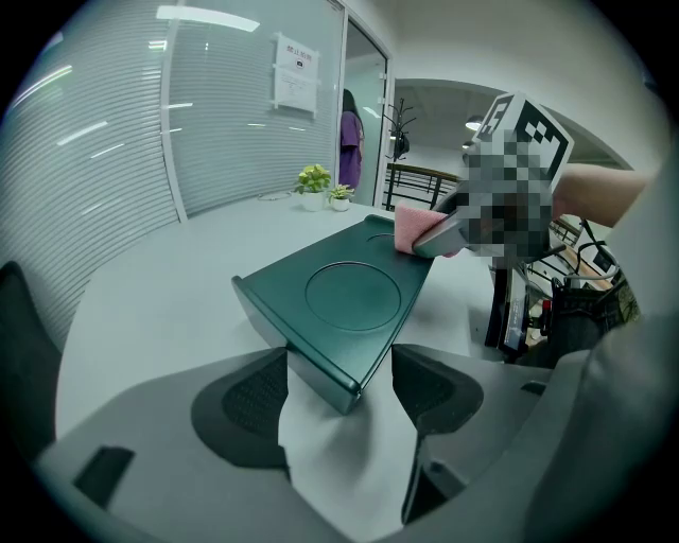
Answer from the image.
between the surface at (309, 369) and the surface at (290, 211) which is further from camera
Looking at the surface at (309, 369) and the surface at (290, 211), the one further back is the surface at (290, 211).

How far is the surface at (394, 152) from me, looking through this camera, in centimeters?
The distance from the camera to the surface at (394, 152) is 147.4 centimeters.

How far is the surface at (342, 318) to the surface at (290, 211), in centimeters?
In the real scene, the surface at (342, 318) and the surface at (290, 211) are separated by 51.3 centimeters, point to point.

